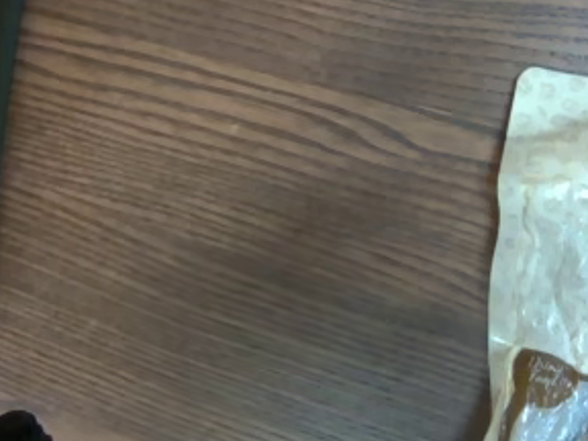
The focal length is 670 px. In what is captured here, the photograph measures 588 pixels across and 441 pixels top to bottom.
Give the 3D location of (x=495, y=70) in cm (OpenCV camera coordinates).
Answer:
(7.3, -5.5, 23.3)

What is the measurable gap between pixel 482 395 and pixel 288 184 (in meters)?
0.110

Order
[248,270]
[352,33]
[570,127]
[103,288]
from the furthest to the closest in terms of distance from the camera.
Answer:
[103,288] → [248,270] → [352,33] → [570,127]

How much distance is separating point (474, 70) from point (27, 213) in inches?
7.66

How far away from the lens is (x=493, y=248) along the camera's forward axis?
0.238 metres

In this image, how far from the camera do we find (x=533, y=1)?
227 millimetres

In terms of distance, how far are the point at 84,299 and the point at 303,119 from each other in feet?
0.398

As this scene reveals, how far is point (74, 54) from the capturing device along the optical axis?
0.933 feet

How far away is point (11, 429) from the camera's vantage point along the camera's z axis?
0.095m

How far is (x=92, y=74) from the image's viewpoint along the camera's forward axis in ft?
0.928

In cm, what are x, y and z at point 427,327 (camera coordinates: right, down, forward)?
(5.1, 4.1, 24.9)

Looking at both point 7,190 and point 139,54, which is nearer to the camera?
point 139,54

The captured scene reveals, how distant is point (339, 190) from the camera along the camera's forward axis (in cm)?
25.5

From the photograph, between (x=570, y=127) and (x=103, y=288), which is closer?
(x=570, y=127)

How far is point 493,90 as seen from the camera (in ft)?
0.767

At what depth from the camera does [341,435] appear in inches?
10.36

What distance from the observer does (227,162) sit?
0.879 feet

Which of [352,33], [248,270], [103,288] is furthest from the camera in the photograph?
[103,288]

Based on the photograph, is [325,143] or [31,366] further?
[31,366]

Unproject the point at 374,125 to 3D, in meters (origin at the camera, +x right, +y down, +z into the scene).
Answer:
(0.031, -0.036, 0.248)

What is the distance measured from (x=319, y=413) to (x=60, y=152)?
15.2cm

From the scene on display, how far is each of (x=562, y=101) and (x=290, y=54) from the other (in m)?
0.103

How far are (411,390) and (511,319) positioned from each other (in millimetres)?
51
